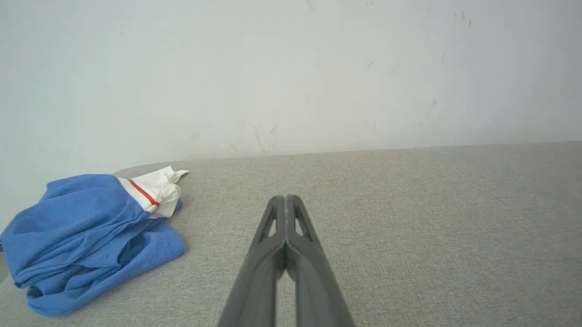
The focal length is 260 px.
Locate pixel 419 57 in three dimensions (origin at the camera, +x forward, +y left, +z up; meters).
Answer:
(0.503, -0.250, 0.206)

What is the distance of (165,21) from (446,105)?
58.3cm

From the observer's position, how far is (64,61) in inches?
19.43

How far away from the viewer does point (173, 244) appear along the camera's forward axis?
0.868 feet

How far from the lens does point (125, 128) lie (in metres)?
0.57

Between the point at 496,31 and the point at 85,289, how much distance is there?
737mm

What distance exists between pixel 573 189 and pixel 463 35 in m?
0.33

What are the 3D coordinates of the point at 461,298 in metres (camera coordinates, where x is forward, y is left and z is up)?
(0.205, -0.149, -0.118)

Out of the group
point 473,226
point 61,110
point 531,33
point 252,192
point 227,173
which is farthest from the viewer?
point 61,110

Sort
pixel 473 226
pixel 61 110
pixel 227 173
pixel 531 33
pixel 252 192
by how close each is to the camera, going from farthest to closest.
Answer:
pixel 61 110
pixel 531 33
pixel 227 173
pixel 252 192
pixel 473 226

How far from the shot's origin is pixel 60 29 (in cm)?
46.5

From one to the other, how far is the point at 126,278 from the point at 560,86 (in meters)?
0.85

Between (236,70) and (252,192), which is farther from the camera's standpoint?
(236,70)

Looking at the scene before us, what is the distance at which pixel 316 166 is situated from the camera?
415 mm

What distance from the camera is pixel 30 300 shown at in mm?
212

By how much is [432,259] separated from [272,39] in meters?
0.44

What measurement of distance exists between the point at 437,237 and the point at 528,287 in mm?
86

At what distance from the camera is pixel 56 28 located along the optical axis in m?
0.46

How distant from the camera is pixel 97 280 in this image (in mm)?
237

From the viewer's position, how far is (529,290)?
207 millimetres

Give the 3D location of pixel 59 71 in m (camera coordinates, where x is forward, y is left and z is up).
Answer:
(0.502, 0.456, 0.183)

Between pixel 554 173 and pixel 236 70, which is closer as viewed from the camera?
pixel 554 173

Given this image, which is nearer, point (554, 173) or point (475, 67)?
point (554, 173)
